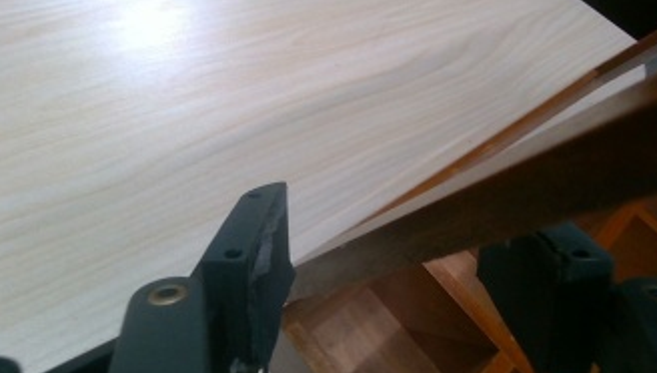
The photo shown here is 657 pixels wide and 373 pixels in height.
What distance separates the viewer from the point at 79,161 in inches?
8.99

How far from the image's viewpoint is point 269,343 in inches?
3.32

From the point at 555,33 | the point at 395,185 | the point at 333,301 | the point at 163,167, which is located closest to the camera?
the point at 333,301

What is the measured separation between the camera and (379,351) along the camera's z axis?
203 mm

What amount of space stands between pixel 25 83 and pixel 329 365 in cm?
23.2

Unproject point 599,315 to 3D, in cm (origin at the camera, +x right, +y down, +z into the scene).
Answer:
(4.5, 2.1, 7.0)

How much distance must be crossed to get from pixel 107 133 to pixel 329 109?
0.443ft

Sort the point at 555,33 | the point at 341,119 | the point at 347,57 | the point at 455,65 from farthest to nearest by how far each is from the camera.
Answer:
the point at 555,33, the point at 455,65, the point at 347,57, the point at 341,119

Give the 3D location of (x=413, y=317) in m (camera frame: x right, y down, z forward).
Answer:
(0.040, 0.061, 0.200)

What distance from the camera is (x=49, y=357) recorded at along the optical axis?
0.175 meters

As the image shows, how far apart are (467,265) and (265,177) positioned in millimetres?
125

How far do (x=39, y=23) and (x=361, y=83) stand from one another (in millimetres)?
211

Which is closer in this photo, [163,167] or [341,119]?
[163,167]

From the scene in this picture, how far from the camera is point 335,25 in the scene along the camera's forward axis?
13.86 inches

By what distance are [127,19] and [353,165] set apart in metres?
0.185

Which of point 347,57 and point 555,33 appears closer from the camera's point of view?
point 347,57

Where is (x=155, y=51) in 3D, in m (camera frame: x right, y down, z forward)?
(-0.113, -0.088, 0.287)

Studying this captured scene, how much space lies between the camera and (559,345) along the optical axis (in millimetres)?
72

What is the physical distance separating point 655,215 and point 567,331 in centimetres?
25.8

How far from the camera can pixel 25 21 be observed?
27.6 cm

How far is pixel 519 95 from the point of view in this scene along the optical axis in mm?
359

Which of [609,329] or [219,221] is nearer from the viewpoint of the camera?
[609,329]

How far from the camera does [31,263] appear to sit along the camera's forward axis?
0.636ft
